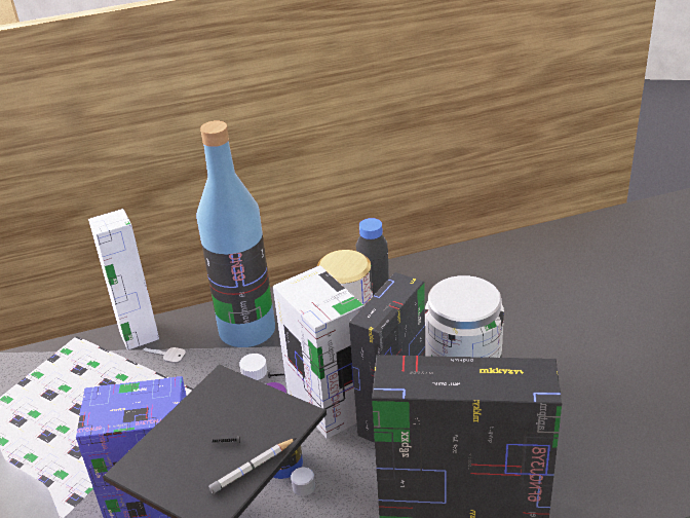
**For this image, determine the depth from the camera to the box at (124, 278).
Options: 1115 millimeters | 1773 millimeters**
1115 millimeters

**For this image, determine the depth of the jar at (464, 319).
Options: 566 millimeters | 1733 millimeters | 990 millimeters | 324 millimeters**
990 millimeters

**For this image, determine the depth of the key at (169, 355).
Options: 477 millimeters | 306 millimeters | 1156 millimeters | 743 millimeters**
1156 millimeters

